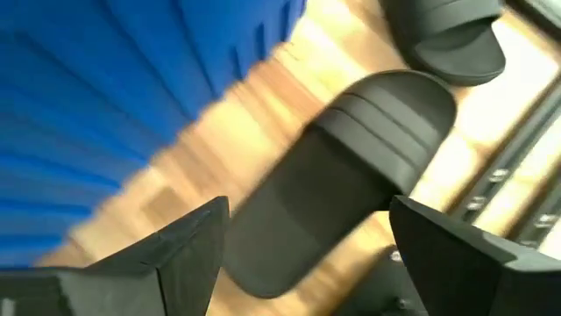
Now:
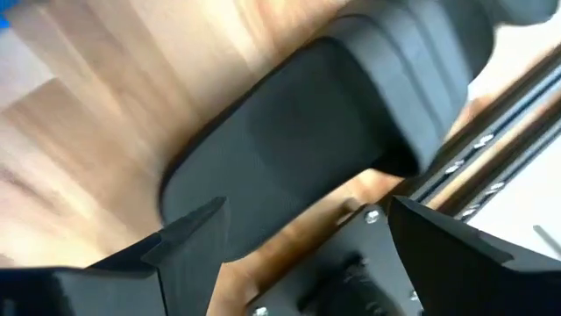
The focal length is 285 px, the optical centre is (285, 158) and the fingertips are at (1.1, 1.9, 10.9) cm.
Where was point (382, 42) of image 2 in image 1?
[348, 119]
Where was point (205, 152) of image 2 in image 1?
[249, 214]
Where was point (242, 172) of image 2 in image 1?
[276, 225]
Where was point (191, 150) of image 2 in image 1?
[241, 215]
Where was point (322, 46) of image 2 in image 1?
[315, 132]
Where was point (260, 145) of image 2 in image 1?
[286, 203]
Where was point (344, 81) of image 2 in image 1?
[331, 149]
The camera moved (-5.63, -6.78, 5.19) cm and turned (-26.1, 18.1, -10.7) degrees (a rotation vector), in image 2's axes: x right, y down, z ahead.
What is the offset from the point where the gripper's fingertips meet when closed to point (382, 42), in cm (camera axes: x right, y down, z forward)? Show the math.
In image 1: (348, 119)
Lens distortion: small
With the camera's turn undone = (348, 119) rotated by (26.1, -18.1, 10.7) degrees = (280, -24)
Disparity in x = 280 - 382 = -102 px
Pixels from centre = 280 - 285 = -5 px
Depth = (focal length * move right - pixels from centre * move ahead) / disparity = (285 * (-5.63) - (-5) * 5.19) / (-102) = (-1604.55 - (-25.95)) / (-102) = -1578.6 / (-102) = 15.5 cm
Right of the camera = (x - centre x) * depth / focal length = (382 - 285) * 15.5 / 285 = 5.3 cm
Down from the camera = (y - centre y) * depth / focal length = (42 - 158) * 15.5 / 285 = -6.3 cm
Offset = (right, down, depth) - fingertips = (5.3, -6.3, 15.5) - (1.1, 1.9, 10.9) = (4.2, -8.2, 4.6) cm
Between the fingers? no
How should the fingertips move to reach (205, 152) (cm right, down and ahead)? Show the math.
In image 1: (249, 214)
Lens distortion: small
With the camera's turn undone = (249, 214) rotated by (26.1, -18.1, 10.7) degrees = (149, 62)
Disparity in y = 62 - 152 = -90 px
Pixels from centre = 62 - 158 = -96 px
Depth = (focal length * move down - pixels from centre * move ahead) / disparity = (285 * (-6.78) - (-96) * 5.19) / (-90) = (-1932.3 - (-498.24)) / (-90) = -1434.06 / (-90) = 15.9 cm
Right of the camera = (x - centre x) * depth / focal length = (205 - 285) * 15.9 / 285 = -4.5 cm
Down from the camera = (y - centre y) * depth / focal length = (152 - 158) * 15.9 / 285 = -0.3 cm
Offset = (right, down, depth) - fingertips = (-4.5, -0.3, 15.9) - (1.1, 1.9, 10.9) = (-5.6, -2.2, 5.0) cm
Between the fingers? no
